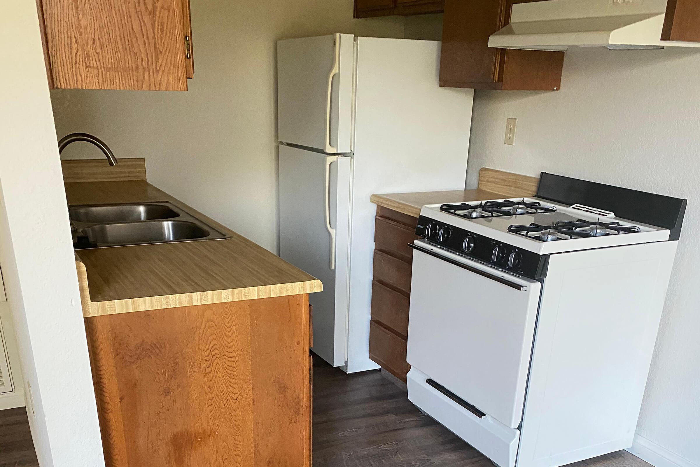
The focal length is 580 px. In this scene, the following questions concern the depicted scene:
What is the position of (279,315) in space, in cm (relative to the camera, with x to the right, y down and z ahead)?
(-19, 22, 153)

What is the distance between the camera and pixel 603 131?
7.64ft

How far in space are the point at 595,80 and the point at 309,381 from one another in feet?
5.50

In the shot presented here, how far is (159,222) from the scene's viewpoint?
2.16m

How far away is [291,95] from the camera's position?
10.0ft

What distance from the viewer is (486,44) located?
7.88ft

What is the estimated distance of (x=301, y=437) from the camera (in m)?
1.65

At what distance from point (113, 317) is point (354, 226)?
1.55 m

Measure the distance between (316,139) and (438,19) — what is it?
3.62ft

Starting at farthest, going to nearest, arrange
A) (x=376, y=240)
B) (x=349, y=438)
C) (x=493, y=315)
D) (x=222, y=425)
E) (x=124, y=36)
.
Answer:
(x=376, y=240) → (x=349, y=438) → (x=493, y=315) → (x=222, y=425) → (x=124, y=36)

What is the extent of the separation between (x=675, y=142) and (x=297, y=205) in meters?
1.79

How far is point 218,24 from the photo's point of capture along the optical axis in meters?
3.14

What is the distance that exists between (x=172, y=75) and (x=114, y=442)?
91cm

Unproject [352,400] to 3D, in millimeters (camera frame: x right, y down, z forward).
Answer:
(13, 776, 2697)

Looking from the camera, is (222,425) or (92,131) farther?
(92,131)

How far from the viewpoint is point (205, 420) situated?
5.02ft

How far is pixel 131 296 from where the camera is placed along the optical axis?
138 cm

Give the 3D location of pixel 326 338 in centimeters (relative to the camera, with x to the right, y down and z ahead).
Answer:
(-12, 53, 296)

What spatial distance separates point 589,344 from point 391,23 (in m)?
2.30

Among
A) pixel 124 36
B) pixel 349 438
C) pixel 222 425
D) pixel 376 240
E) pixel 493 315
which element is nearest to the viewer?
pixel 124 36

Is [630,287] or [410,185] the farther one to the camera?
[410,185]

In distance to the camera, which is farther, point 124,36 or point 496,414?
point 496,414

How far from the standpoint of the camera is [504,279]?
194 cm
